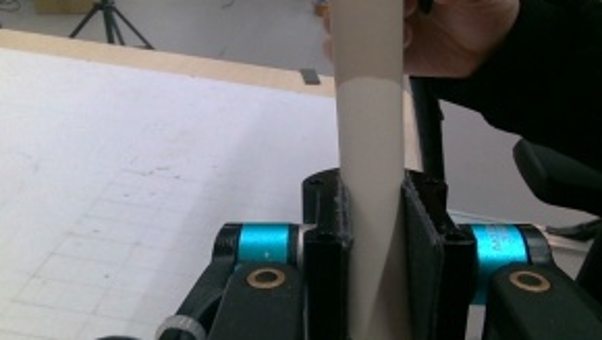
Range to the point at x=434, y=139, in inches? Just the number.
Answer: 12.4
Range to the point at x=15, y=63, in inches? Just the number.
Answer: 20.6
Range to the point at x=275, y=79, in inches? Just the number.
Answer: 22.9
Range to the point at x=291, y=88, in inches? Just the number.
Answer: 22.3
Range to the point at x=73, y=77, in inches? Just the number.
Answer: 20.0
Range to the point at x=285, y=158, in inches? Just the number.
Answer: 16.3
